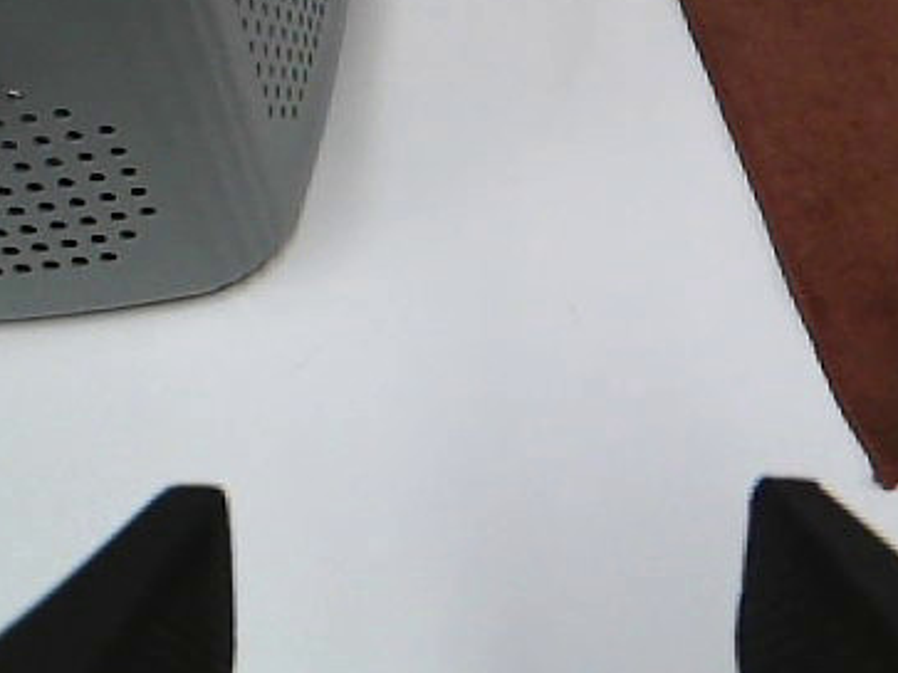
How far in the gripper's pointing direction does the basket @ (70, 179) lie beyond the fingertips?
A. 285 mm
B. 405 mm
A
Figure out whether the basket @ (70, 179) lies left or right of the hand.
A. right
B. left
B
